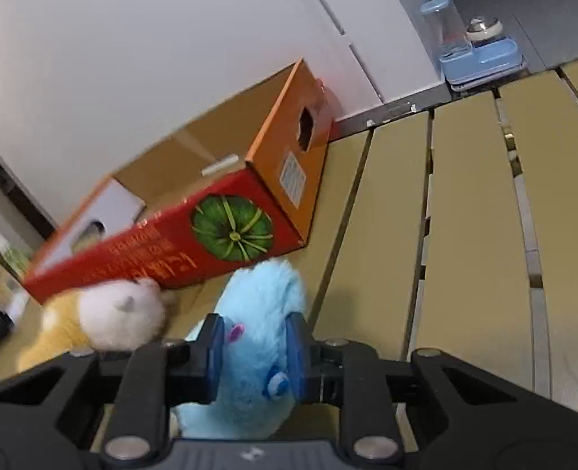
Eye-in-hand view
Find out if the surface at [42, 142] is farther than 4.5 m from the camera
no
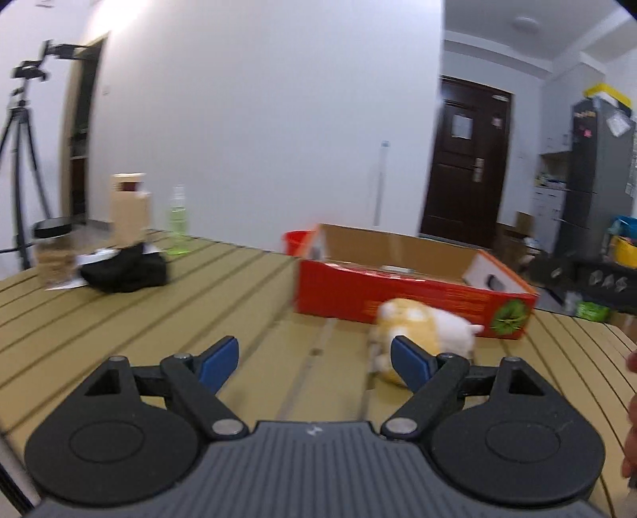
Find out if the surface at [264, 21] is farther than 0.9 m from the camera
yes
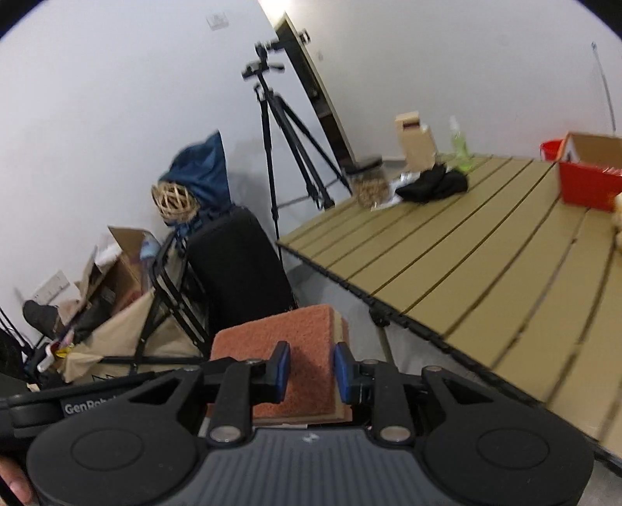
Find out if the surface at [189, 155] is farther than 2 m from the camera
no
